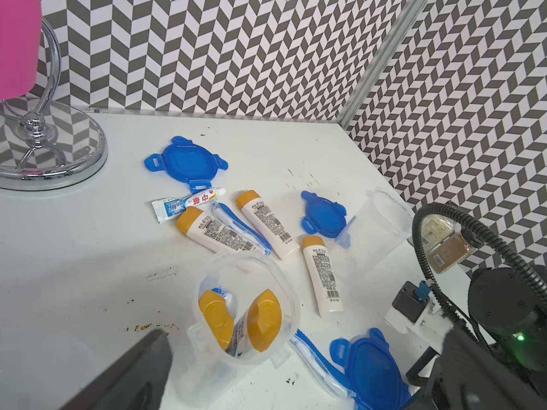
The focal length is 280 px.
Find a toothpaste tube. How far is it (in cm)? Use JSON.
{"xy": [170, 207], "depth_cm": 38.1}
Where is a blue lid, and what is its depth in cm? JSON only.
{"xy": [189, 163], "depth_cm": 45.1}
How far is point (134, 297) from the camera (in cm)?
29.9
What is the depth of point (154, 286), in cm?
31.6
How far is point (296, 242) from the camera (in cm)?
46.3
